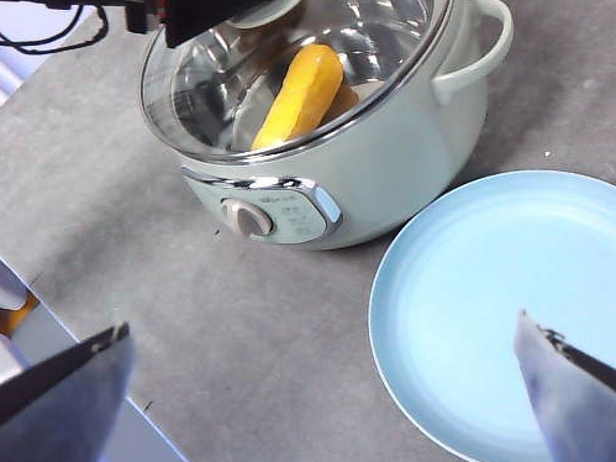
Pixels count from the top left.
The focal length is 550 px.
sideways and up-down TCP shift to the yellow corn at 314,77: 1.3 cm left and 2.7 cm up
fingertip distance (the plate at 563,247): 29.2 cm
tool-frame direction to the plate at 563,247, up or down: down
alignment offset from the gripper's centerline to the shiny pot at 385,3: 4.3 cm right and 8.0 cm up
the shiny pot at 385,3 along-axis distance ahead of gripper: 35.6 cm
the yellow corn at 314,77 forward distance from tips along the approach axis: 33.4 cm
